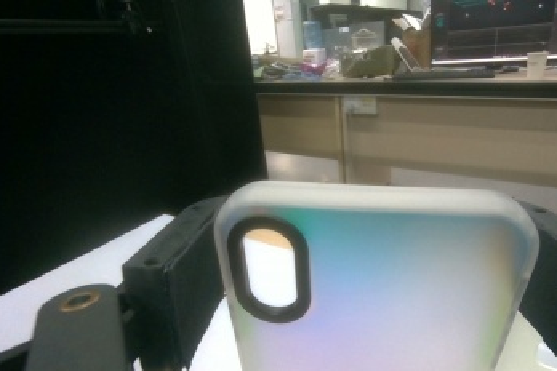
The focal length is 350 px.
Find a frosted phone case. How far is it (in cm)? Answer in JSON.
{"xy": [415, 258], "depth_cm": 7.4}
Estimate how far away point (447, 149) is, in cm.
158.5
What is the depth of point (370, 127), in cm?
171.6
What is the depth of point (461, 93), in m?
1.376
